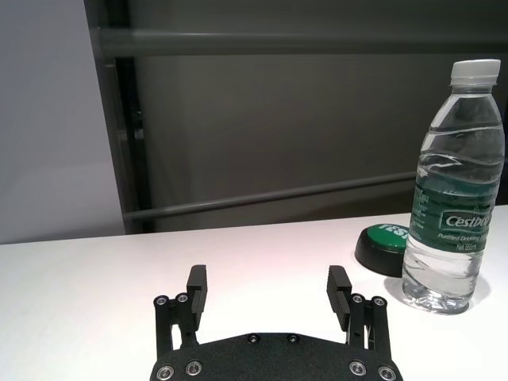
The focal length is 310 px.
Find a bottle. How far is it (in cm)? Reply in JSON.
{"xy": [452, 199], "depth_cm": 25.6}
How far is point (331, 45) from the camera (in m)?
0.65
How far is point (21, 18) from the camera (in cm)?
37.2
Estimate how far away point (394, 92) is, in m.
0.96
